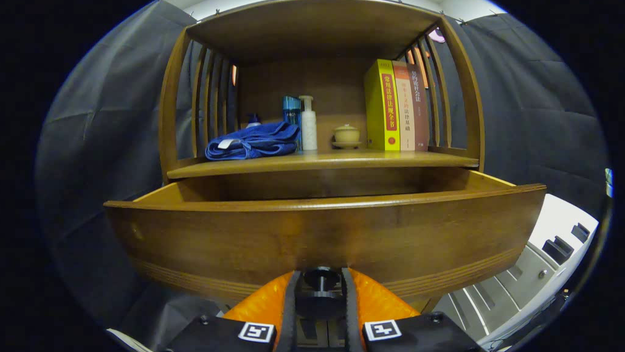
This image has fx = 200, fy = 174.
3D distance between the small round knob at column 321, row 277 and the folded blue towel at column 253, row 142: 0.336 meters
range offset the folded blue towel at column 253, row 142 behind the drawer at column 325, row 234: 0.255 meters
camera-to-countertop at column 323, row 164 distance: 0.290 meters
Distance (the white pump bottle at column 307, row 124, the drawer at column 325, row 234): 0.513 meters
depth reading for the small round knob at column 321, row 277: 0.136 meters
